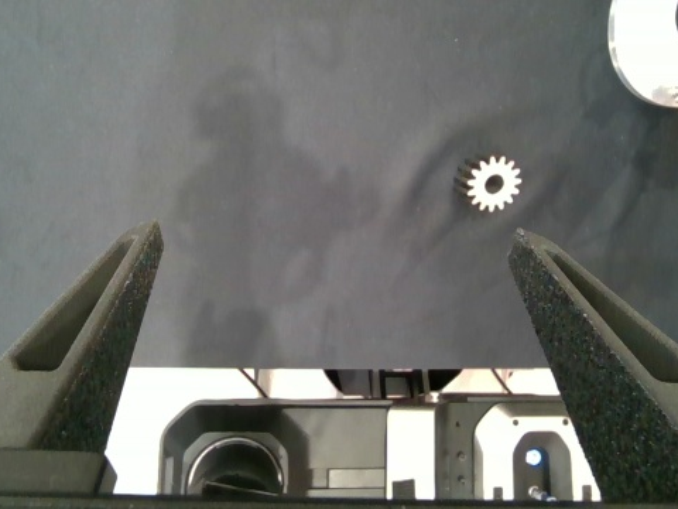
**Question:** the camera and point (675, 265) less than 0.25 metres apart?
a. Yes
b. No
**Answer:** b. No

**Question:** Which one is deeper in the image, point (617, 311) or point (438, 332)?
a. point (617, 311)
b. point (438, 332)
**Answer:** b. point (438, 332)

**Question:** How far away from the viewer does the smaller gear at (495, 183) sit?
a. 0.599 metres
b. 0.362 metres
c. 0.218 metres
d. 0.132 metres
**Answer:** b. 0.362 metres

**Question:** Give me the range from the camera to point (322, 198).
a. 0.246 metres
b. 0.359 metres
**Answer:** b. 0.359 metres

